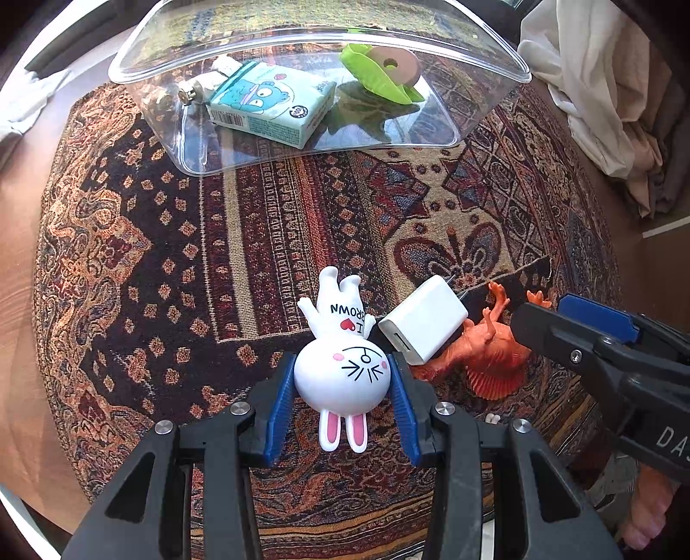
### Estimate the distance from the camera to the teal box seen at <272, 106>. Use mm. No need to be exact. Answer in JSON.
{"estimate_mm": 122}

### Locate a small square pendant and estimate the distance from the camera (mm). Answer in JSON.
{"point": null, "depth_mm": null}

